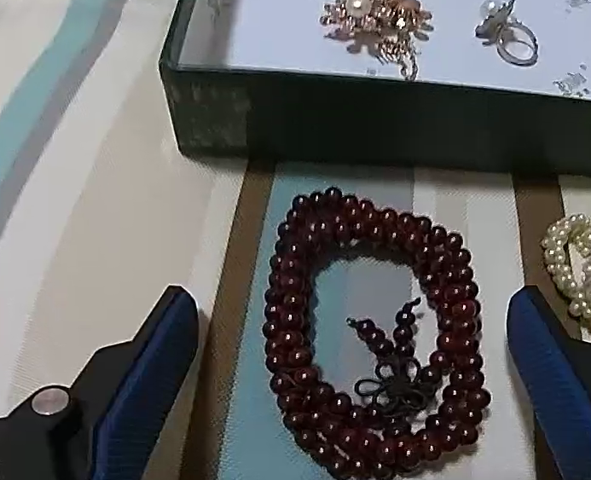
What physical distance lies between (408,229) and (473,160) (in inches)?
1.37

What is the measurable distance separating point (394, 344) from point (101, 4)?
0.562ft

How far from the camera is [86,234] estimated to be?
13.8 centimetres

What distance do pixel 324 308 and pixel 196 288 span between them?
0.107ft

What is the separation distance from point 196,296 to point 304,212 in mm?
36

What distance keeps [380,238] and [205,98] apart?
5.8cm

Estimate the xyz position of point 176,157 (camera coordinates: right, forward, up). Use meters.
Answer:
(-0.036, 0.153, 0.024)

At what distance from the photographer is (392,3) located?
0.184 meters

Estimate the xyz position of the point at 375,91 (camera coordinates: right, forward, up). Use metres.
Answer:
(0.020, 0.126, 0.037)

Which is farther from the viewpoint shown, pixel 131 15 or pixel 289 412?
pixel 131 15

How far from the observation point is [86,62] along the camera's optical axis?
6.76 inches

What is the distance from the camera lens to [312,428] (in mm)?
111

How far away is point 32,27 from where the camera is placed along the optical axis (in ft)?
0.595

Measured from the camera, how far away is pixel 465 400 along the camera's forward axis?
0.114m

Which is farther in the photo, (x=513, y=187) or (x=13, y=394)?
(x=513, y=187)

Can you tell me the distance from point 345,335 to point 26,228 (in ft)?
0.306

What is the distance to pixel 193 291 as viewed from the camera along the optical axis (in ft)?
0.432

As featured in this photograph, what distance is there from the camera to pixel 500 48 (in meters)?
0.187

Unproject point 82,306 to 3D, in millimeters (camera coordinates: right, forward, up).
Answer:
(-55, 127, -18)

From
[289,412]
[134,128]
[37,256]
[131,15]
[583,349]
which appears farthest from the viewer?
[131,15]

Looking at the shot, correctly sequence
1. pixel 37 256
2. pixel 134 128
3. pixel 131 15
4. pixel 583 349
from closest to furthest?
pixel 583 349
pixel 37 256
pixel 134 128
pixel 131 15

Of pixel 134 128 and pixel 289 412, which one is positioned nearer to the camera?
pixel 289 412

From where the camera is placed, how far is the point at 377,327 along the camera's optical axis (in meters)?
0.126
